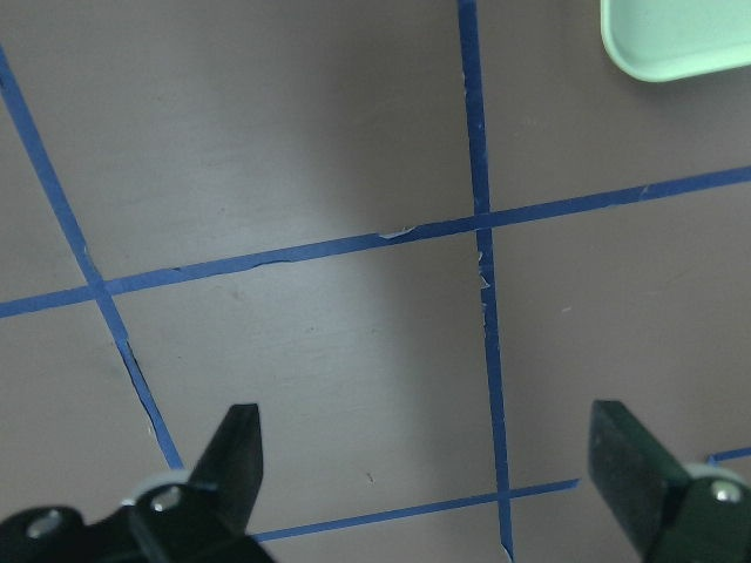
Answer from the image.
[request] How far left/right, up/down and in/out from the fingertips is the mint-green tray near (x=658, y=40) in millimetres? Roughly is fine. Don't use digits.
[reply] Right one hundred thirty-three millimetres, then up one hundred thirty-seven millimetres, then forward one hundred seventy-three millimetres
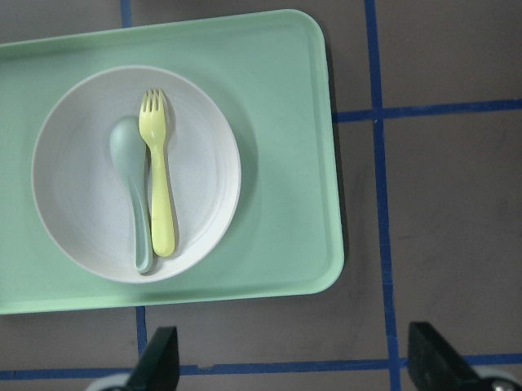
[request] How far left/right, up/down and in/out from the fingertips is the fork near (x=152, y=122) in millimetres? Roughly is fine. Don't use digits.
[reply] Left one hundred fifteen millimetres, then up one hundred six millimetres, then forward two hundred one millimetres
